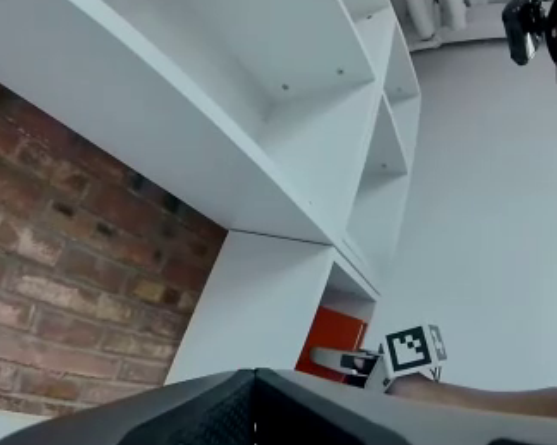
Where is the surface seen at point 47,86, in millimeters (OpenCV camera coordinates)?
(-242, -155, 203)

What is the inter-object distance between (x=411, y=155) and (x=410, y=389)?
593 mm

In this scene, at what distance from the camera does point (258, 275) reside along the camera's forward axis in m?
0.41

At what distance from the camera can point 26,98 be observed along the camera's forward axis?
23.7cm

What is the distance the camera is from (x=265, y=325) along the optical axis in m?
0.36

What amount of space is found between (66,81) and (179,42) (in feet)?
0.92

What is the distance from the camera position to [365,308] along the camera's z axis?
1.793 ft

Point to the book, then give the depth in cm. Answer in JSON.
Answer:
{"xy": [329, 337], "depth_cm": 41.1}

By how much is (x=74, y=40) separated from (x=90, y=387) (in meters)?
0.54

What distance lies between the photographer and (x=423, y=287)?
81.4 centimetres

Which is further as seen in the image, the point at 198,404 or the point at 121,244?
the point at 121,244

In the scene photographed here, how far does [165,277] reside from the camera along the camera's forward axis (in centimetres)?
48.7

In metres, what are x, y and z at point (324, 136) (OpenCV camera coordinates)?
(0.081, -0.151, 0.450)

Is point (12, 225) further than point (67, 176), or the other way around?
point (67, 176)

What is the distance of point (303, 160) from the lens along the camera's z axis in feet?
1.47

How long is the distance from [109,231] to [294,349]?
362mm

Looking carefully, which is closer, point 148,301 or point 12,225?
point 12,225

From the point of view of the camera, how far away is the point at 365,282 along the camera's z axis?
18.63 inches
